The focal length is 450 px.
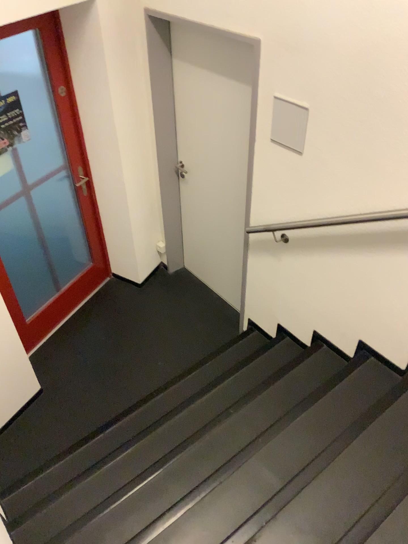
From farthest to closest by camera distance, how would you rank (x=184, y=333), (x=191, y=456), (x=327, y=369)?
(x=184, y=333) > (x=327, y=369) > (x=191, y=456)

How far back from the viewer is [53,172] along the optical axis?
306 centimetres

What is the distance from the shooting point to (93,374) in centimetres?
312

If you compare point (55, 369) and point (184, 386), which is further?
point (55, 369)

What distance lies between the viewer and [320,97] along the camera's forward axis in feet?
6.33

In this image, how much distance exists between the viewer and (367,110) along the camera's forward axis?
1.77m

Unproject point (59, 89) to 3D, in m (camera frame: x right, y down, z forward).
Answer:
(-0.90, -1.10, 2.82)

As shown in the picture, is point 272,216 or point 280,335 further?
point 280,335

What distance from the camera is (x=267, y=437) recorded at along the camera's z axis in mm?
2018

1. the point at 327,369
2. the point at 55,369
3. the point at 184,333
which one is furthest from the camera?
the point at 184,333

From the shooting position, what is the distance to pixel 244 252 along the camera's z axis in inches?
113

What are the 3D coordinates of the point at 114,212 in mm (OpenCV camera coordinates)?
(-660, -401, 3371)

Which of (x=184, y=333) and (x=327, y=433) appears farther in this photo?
(x=184, y=333)

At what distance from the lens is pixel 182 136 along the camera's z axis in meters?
3.14

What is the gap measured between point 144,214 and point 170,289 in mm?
672

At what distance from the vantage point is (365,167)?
1.89 meters

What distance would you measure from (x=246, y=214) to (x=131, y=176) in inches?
36.9

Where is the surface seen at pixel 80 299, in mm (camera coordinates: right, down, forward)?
(-991, 271, 3654)

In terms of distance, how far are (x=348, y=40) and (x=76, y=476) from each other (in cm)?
236

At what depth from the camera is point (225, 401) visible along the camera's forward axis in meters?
2.47

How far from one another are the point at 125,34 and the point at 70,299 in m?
1.96

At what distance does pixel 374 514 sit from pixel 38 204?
257 centimetres

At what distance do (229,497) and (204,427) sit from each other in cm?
49
